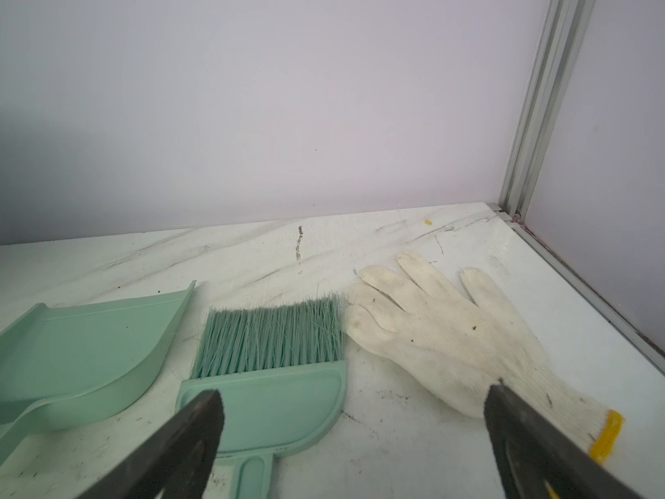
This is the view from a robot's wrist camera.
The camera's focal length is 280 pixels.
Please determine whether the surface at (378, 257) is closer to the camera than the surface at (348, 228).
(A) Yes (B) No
A
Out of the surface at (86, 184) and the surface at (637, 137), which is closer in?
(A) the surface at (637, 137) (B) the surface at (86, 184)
A
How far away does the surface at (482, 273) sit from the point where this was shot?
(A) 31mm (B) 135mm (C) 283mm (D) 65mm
C
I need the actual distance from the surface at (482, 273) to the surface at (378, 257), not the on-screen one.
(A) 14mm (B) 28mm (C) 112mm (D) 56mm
C
